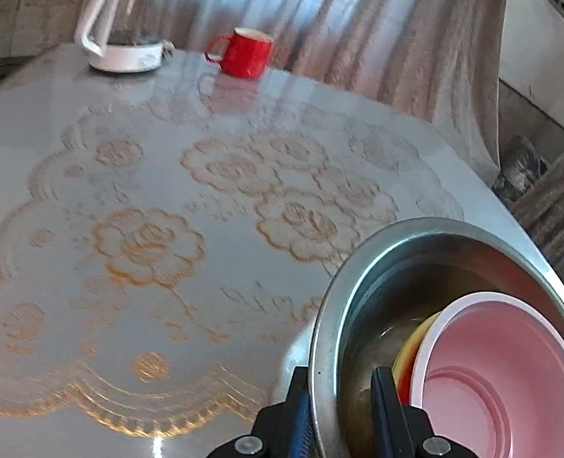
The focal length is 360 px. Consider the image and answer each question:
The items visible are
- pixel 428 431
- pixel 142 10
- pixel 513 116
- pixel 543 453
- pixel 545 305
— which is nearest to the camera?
pixel 428 431

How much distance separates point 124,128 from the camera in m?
0.390

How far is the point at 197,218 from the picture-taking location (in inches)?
12.17

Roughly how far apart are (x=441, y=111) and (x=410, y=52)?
362mm

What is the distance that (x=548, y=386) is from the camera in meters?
0.127

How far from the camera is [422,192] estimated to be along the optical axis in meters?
0.510

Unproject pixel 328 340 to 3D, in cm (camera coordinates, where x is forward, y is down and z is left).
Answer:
(10.9, 3.6, -1.5)

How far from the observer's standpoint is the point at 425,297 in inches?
6.47

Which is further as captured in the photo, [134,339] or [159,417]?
[134,339]

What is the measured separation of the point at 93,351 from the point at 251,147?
1.023 feet

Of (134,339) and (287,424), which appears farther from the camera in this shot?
(134,339)

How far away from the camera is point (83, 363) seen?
0.590 ft

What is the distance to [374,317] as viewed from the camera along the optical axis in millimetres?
148

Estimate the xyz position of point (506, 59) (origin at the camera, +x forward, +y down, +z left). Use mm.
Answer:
(1909, -1273, -1475)

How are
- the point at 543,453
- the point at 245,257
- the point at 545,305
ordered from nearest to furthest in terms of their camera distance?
the point at 543,453, the point at 545,305, the point at 245,257

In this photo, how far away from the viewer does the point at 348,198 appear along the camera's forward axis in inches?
16.42

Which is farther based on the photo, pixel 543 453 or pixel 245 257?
pixel 245 257

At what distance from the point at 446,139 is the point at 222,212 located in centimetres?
180.9

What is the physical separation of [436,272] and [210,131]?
1.167ft

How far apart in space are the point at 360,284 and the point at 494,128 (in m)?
2.142

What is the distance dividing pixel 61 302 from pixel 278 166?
0.941 ft

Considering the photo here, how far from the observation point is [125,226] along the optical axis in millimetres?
275

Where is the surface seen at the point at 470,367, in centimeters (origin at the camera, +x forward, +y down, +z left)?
(14.7, 6.7, -9.2)
